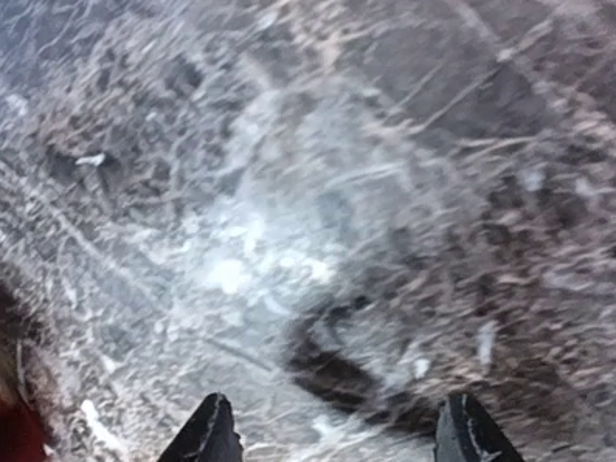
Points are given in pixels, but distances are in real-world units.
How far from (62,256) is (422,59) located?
0.328 ft

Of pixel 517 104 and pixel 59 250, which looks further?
pixel 59 250

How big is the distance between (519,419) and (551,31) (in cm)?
6.9

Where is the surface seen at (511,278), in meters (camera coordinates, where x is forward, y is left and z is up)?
(0.083, -0.033, -0.008)

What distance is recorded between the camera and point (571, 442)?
0.289ft

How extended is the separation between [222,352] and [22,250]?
0.220 feet

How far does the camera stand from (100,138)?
10.9cm

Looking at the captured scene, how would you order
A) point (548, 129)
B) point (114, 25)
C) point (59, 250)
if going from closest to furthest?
point (548, 129) → point (114, 25) → point (59, 250)

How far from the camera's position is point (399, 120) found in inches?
3.25

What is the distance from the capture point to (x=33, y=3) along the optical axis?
0.350 ft

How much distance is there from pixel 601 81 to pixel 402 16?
0.106 feet

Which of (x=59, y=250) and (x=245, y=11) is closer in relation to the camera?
(x=245, y=11)

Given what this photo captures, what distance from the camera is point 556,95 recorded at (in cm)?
7.2

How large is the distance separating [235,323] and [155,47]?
58 mm

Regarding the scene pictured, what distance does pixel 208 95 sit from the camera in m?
0.10

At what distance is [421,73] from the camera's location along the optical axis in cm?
7.9

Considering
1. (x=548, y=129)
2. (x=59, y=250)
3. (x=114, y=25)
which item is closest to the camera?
(x=548, y=129)

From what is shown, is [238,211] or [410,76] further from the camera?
[238,211]

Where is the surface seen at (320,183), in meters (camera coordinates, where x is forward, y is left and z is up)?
(0.092, -0.002, 0.008)

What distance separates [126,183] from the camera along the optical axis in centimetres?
11.0

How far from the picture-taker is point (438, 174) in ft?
0.27

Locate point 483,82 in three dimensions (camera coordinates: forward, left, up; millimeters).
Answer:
(75, -27, 22)

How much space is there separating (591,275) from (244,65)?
0.07 metres
